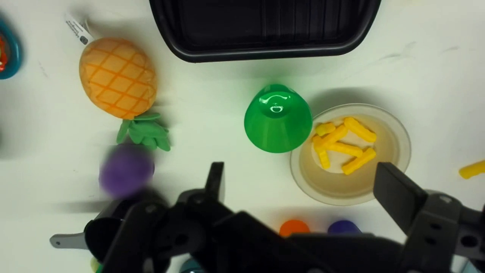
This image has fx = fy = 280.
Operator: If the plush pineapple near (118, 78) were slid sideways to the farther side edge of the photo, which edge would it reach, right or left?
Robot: Right.
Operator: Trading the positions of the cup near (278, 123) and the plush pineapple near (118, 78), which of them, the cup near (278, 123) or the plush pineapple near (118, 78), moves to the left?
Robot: The cup.
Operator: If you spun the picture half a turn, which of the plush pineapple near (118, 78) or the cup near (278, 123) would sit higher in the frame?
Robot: The cup.
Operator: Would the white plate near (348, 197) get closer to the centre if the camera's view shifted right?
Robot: Yes.
